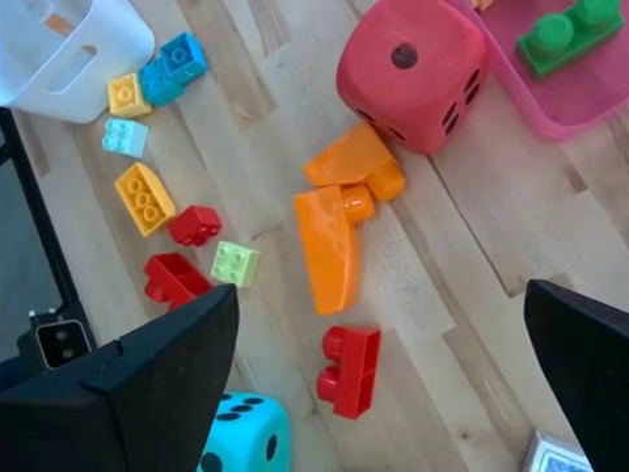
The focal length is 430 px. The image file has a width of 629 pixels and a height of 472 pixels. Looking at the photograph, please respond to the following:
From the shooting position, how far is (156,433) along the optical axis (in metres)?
0.072

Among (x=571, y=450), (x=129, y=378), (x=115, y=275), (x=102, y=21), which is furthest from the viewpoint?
(x=115, y=275)

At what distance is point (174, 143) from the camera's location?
42.1 cm

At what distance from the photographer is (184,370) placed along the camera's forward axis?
0.080 metres

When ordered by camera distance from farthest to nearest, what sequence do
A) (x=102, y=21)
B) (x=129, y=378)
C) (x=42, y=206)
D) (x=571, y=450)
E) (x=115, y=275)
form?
1. (x=42, y=206)
2. (x=115, y=275)
3. (x=102, y=21)
4. (x=571, y=450)
5. (x=129, y=378)

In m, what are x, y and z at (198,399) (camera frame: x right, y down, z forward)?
(-0.022, 0.032, 0.086)

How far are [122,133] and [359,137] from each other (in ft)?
0.775

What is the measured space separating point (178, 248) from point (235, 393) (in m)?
0.142

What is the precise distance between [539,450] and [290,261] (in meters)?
0.232

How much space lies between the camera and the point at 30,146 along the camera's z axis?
1.609 feet

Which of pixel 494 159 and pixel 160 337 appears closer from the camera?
pixel 160 337

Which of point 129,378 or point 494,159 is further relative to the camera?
point 494,159

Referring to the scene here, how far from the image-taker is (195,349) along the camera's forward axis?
0.084 m

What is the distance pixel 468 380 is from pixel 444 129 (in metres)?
0.186

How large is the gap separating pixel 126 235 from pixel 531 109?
380 millimetres

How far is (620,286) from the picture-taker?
0.277 metres

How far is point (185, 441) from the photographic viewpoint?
81 mm

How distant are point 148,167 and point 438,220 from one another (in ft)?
0.929

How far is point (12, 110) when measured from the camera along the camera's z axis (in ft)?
1.651

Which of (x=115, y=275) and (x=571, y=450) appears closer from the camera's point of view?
(x=571, y=450)

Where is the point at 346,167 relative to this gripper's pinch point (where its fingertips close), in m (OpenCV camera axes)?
(0.005, -0.071, 0.216)

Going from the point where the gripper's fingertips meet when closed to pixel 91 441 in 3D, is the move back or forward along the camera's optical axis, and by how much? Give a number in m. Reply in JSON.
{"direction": "back", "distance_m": 0.051}

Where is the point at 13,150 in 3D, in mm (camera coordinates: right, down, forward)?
(-331, -95, 500)

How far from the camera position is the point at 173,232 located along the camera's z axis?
1.235 ft

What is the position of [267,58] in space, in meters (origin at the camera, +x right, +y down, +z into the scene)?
(-0.041, -0.161, 0.391)

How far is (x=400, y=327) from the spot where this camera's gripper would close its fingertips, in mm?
234

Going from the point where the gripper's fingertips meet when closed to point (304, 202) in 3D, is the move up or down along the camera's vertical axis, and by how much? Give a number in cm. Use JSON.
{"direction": "up", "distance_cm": 4.4}
